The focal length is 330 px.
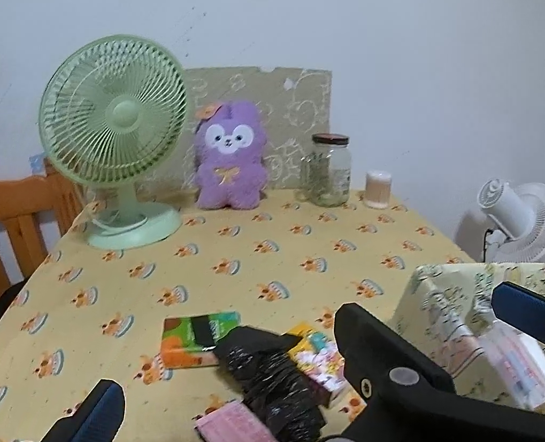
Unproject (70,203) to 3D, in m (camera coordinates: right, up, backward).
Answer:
(-0.448, 0.061, -0.646)

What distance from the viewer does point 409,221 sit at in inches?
24.27

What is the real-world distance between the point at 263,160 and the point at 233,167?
5.34 inches

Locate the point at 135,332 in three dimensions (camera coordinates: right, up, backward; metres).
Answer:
(-0.144, -0.113, -0.309)

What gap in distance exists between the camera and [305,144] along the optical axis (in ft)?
2.407

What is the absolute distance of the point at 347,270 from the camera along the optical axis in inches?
17.10

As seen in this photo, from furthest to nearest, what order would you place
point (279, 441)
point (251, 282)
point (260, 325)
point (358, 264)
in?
1. point (358, 264)
2. point (251, 282)
3. point (260, 325)
4. point (279, 441)

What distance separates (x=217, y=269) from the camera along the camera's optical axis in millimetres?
429

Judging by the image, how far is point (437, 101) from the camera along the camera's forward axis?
2.408 feet

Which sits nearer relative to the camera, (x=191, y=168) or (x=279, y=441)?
(x=279, y=441)

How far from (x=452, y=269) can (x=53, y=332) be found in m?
0.413

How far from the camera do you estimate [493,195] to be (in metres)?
0.685

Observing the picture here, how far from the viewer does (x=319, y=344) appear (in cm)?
26.6

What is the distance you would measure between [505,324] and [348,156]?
463 mm

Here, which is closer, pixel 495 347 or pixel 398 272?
pixel 495 347

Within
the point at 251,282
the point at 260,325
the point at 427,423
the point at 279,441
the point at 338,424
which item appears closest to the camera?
the point at 427,423

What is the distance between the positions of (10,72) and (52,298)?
581 mm

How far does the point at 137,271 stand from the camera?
42.2 cm

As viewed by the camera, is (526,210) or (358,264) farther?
(526,210)

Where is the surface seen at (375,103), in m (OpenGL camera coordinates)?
(0.239, 0.284, -0.720)

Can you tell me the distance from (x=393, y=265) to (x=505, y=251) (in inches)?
20.49

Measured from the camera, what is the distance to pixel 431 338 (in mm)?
207
